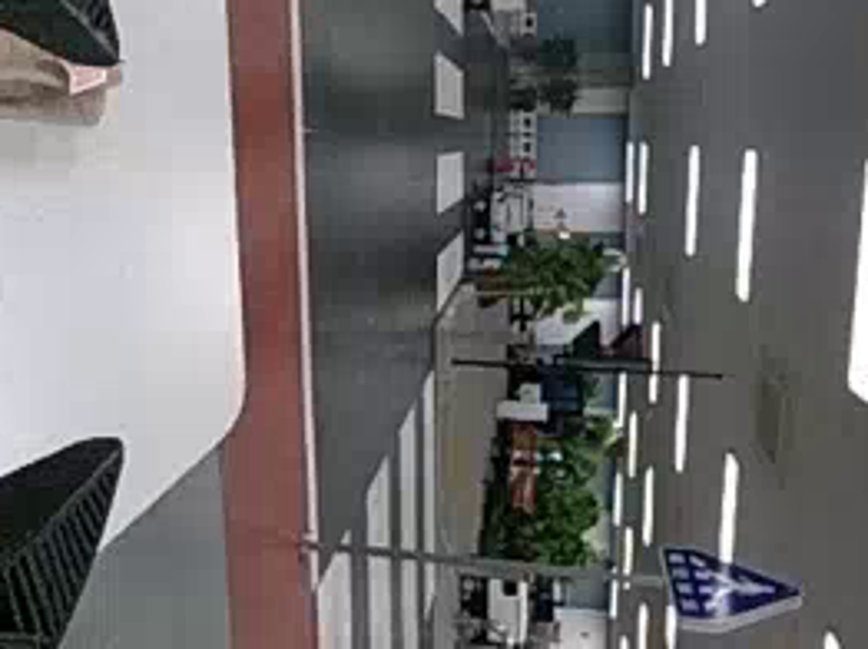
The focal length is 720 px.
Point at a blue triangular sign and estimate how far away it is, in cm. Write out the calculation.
Position in the image: (727, 594)
Endpoints: (666, 586), (800, 603)
Apparent size = sqrt((800 - 666)**2 + (603 - 586)**2) = 135 px
Real size ~ 49.0 cm
Depth = focal length * real size / apparent size = 720 * 49.0 / 135 = 261.3 cm
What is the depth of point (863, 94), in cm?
388.3
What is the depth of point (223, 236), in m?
0.56
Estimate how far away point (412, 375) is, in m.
5.72
